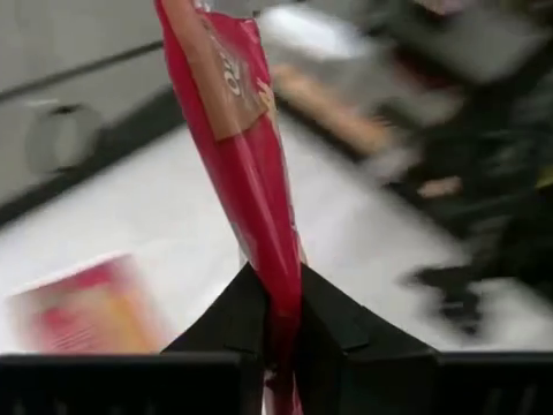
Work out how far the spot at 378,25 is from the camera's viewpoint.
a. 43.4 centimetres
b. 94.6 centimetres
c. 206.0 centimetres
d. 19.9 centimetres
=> b. 94.6 centimetres
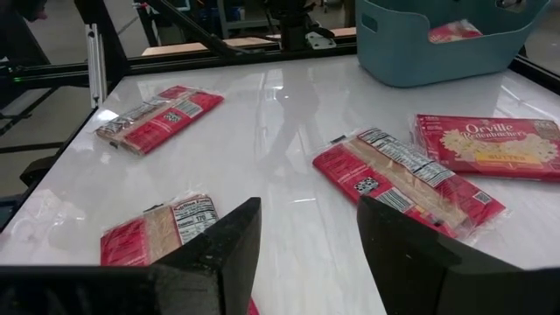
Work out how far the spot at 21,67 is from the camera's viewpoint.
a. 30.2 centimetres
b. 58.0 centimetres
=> b. 58.0 centimetres
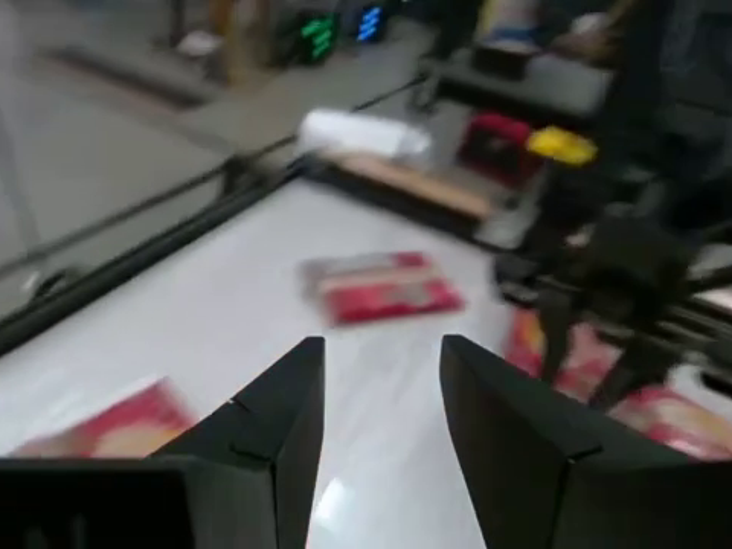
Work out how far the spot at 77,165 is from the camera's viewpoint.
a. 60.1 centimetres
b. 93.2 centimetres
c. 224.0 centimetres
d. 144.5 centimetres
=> c. 224.0 centimetres
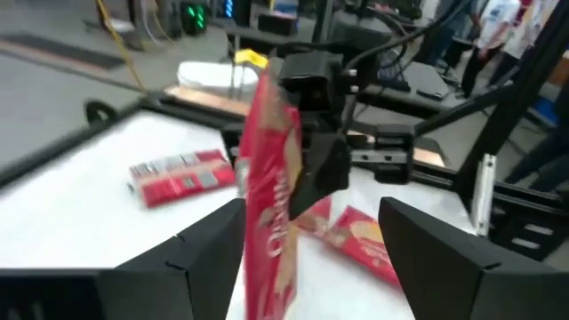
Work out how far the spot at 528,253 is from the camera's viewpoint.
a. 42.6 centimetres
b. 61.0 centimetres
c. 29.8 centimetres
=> b. 61.0 centimetres
